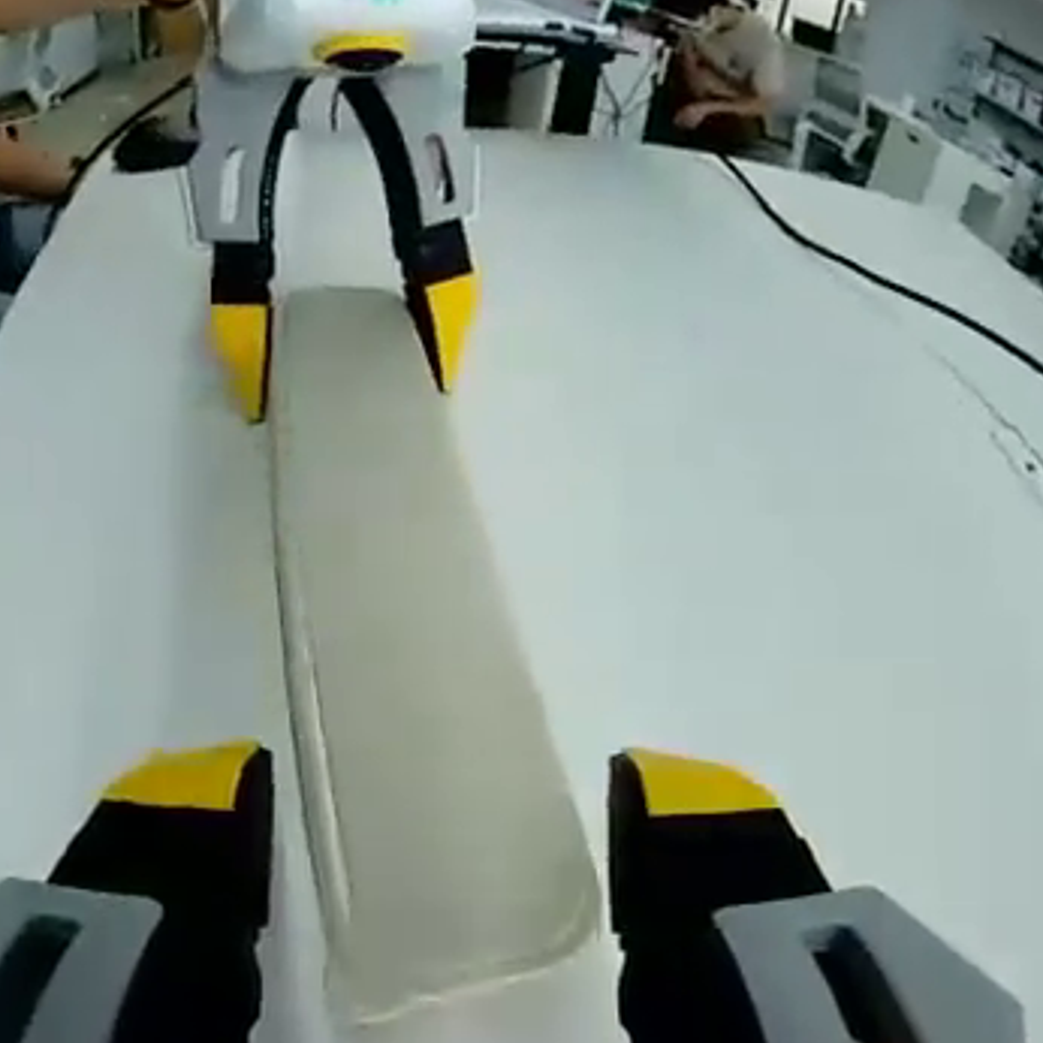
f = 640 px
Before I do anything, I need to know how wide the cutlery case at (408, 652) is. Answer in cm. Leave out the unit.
5.1

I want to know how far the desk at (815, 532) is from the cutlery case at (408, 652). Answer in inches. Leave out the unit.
7.3

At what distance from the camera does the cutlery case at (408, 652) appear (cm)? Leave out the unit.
13.6

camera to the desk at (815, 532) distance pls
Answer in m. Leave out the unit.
0.229

